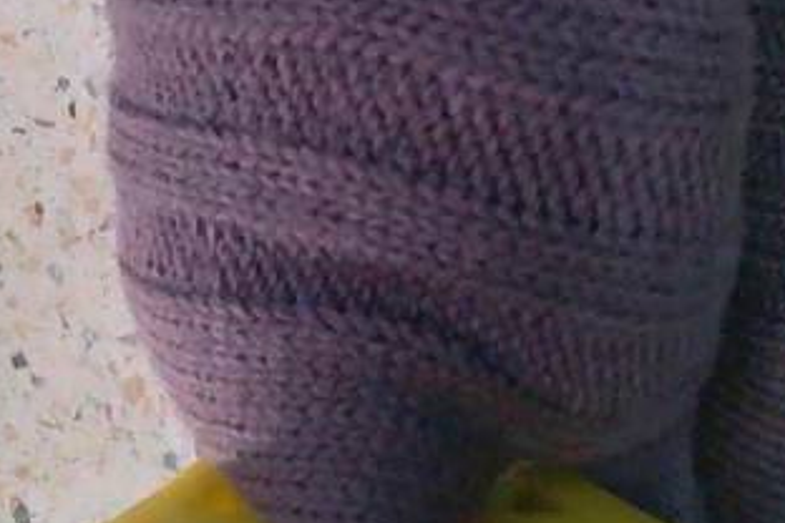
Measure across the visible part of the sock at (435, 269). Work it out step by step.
Physical size ≈ 4.7 cm
Edges: (124, 269), (733, 269)
Size in the image = 733 - 124 = 609 px
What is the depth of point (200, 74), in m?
0.072
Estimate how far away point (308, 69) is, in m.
0.069
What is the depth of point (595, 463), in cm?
8.1
